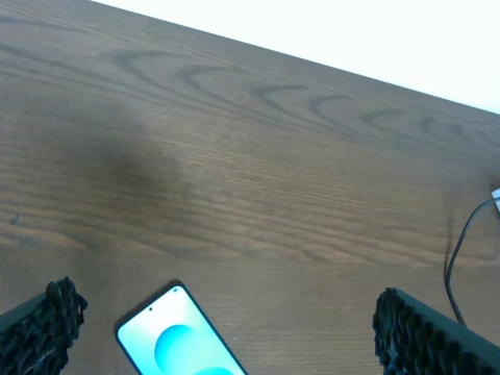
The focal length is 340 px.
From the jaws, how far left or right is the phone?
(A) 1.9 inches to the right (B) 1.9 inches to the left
B
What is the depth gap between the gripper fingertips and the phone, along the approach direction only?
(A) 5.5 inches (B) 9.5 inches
A
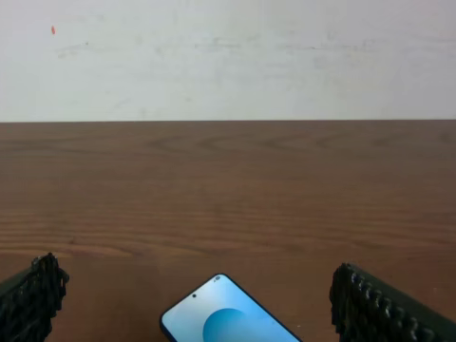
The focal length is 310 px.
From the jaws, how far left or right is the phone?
0.7 inches to the right.
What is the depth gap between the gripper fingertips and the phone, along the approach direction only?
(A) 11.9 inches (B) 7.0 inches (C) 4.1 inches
C
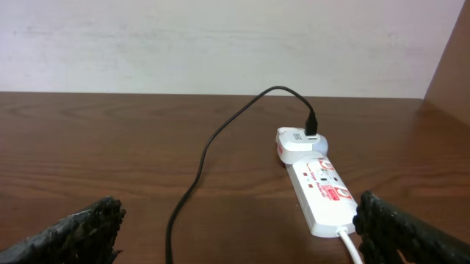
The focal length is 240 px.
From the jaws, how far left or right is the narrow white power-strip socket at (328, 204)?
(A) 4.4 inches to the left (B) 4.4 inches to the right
B
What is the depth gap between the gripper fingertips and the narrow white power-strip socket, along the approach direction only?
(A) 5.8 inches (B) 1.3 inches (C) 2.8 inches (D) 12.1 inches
A
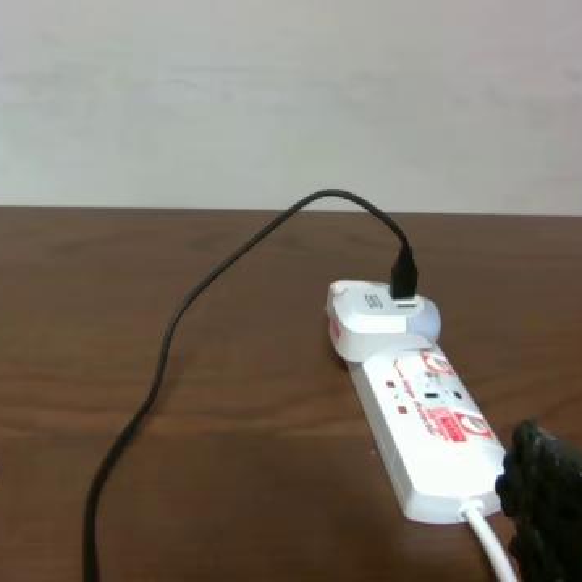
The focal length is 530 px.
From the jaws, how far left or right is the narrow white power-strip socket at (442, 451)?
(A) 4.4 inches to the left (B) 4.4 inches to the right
B
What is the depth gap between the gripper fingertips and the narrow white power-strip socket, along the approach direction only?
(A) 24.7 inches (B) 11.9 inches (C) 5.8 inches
C
